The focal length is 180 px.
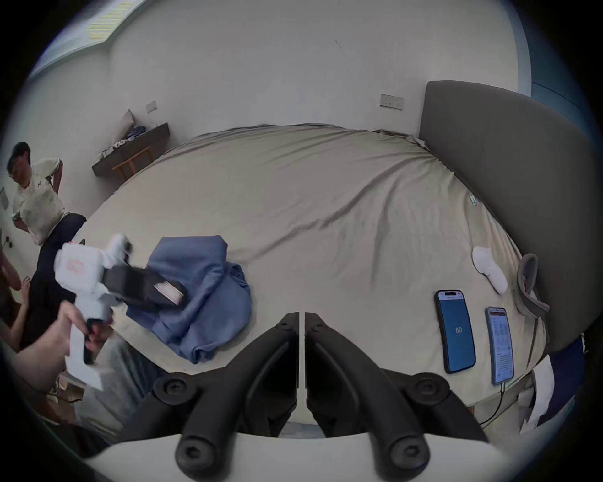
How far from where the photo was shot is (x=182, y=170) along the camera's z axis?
2.284 feet

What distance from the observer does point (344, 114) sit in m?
1.067

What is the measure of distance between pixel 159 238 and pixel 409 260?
597 millimetres

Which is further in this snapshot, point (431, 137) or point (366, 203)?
point (431, 137)

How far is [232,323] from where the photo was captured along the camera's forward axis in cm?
21.7

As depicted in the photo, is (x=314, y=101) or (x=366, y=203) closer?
(x=366, y=203)

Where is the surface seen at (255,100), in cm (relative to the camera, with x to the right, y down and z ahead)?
(-34.9, -107.3, 106.2)

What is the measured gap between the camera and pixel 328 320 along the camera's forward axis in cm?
24.4

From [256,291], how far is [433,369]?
30.9 centimetres

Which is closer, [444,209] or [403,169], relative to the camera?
[444,209]

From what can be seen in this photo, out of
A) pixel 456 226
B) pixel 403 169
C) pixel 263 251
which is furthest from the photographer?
pixel 403 169

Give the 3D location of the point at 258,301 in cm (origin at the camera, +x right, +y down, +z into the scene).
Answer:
(-6.9, 9.5, 27.0)

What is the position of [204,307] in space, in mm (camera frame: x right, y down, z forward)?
(-137, 93, 218)

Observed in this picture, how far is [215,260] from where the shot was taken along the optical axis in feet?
0.816

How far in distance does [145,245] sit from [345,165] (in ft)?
2.288

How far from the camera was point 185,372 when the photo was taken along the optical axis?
6.97 inches

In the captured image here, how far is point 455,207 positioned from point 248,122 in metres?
1.470

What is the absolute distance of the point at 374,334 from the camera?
0.225 metres

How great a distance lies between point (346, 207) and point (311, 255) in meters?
0.172

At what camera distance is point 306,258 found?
325 millimetres

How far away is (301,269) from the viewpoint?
0.309 meters

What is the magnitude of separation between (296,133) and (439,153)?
2.897ft

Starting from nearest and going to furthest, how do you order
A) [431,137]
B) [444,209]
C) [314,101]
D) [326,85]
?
[444,209] → [431,137] → [326,85] → [314,101]
